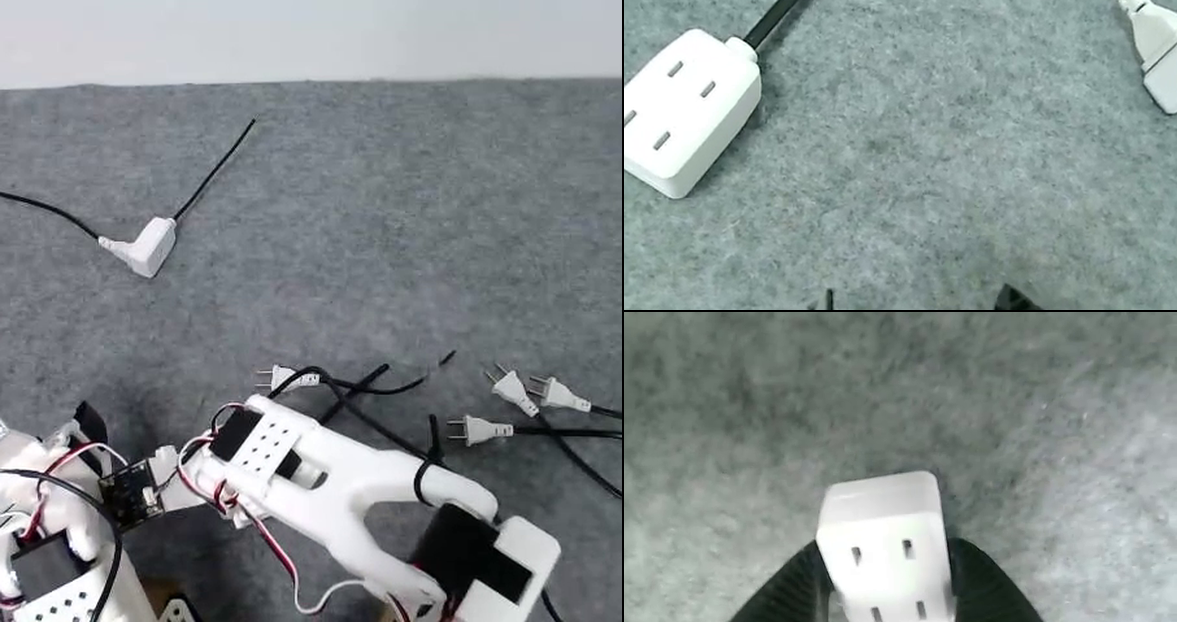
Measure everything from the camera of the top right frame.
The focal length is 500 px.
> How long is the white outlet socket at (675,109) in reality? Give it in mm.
51mm
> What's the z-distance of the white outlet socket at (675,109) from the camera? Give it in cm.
13.9cm
